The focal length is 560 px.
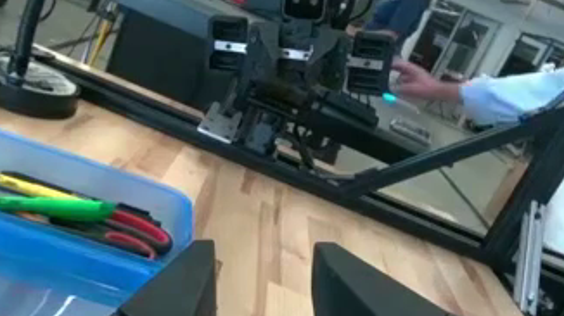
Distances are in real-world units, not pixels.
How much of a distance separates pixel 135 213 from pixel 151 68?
40.0 centimetres

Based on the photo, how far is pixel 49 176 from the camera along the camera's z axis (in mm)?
441

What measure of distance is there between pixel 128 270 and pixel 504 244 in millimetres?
498

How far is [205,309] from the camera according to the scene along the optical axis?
7.9cm

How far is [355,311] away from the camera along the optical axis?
0.08 metres

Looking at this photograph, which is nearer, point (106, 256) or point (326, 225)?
point (106, 256)

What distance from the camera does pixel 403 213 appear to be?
704 millimetres

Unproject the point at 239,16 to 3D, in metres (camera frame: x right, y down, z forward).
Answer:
(-0.047, -0.151, 0.599)

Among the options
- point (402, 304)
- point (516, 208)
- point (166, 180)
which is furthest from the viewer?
point (516, 208)

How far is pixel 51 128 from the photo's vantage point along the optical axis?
54.2 centimetres

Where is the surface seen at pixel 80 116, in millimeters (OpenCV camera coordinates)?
(-224, -46, 601)

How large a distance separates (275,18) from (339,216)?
0.757 ft

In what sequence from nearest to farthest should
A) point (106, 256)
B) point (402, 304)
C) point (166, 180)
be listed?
point (402, 304) < point (106, 256) < point (166, 180)

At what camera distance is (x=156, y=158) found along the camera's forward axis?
582mm

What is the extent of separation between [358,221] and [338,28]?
0.734 feet

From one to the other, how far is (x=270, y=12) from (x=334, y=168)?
9.69 inches

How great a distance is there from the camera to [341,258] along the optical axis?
9.8cm

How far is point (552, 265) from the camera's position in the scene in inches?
27.49

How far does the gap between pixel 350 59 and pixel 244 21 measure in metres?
0.12

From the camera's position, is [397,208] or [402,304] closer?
[402,304]

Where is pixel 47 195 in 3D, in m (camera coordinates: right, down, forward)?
(-0.179, 0.029, 0.409)

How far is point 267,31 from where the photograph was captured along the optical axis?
588mm

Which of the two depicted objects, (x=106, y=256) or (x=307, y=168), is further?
(x=307, y=168)
